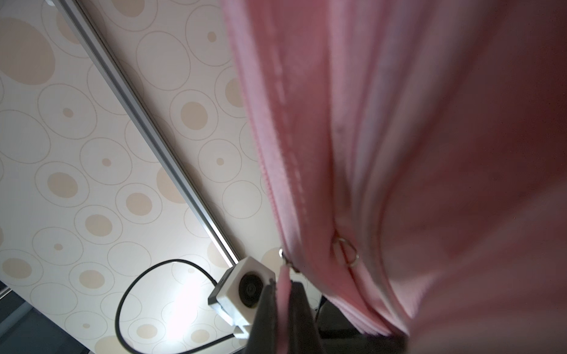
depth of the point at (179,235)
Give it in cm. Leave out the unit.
54.2
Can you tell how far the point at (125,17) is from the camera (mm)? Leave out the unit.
390
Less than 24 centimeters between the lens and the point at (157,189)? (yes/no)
no
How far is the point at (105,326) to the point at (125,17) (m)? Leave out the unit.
0.752
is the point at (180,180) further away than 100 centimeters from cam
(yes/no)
no
